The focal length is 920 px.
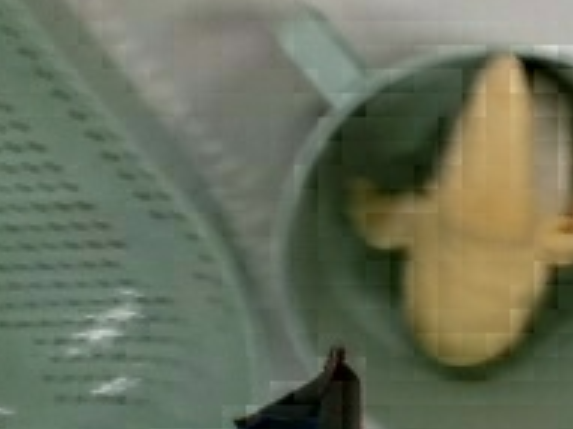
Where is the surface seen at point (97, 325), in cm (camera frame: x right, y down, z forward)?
(-6.3, 3.7, 31.9)

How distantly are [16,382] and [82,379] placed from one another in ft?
0.072

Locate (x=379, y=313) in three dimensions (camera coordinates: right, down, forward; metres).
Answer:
(0.031, 0.033, 0.308)

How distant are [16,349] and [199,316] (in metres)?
0.062

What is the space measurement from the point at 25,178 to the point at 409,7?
0.141m

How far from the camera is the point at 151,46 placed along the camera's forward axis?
31.9 centimetres

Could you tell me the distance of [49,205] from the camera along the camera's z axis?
320 mm

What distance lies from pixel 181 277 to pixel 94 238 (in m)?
0.032

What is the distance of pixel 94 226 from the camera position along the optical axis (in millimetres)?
319

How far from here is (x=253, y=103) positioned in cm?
31.8

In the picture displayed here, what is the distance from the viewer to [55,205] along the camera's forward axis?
320 mm

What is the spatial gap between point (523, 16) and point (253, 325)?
140 millimetres

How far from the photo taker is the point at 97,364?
31.8 cm

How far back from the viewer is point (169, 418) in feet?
1.028

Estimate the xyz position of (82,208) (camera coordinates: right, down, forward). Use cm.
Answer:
(-6.8, -0.2, 31.9)

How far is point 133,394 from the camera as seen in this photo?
0.316 m

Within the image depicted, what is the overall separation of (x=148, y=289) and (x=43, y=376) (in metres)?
0.045

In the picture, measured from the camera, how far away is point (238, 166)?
318mm
